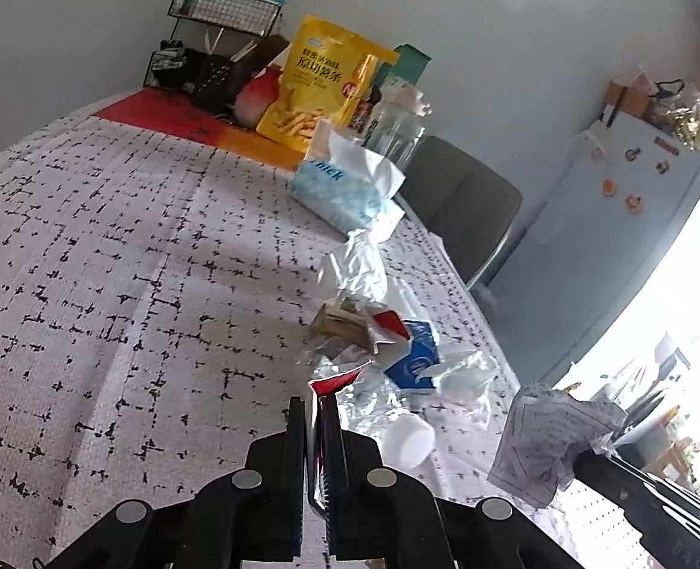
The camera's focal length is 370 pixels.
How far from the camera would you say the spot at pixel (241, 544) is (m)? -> 0.06
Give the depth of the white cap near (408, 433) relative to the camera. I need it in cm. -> 21
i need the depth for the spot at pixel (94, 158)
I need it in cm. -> 36
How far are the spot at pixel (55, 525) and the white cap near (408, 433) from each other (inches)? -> 8
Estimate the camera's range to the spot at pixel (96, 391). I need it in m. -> 0.17
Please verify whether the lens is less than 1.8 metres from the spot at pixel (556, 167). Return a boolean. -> True
